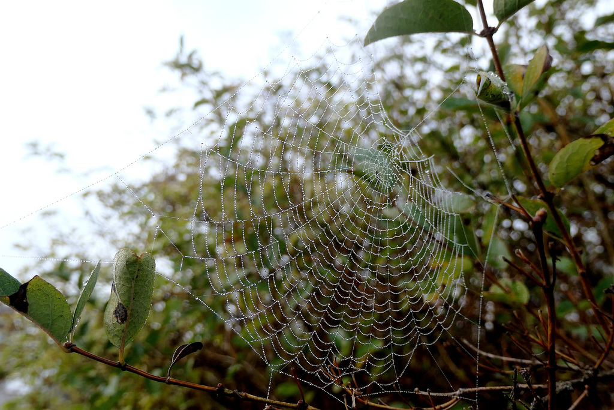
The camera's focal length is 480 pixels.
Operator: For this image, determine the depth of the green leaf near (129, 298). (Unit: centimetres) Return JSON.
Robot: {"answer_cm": 28.8}
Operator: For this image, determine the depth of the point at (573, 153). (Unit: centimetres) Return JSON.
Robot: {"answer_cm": 32.4}
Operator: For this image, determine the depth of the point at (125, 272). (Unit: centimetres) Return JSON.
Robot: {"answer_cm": 28.5}
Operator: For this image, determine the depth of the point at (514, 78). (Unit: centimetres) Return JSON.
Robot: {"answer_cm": 37.9}
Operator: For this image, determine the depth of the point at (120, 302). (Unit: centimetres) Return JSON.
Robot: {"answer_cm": 28.8}
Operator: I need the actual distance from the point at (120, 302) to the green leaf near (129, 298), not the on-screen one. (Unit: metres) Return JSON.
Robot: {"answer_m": 0.006}
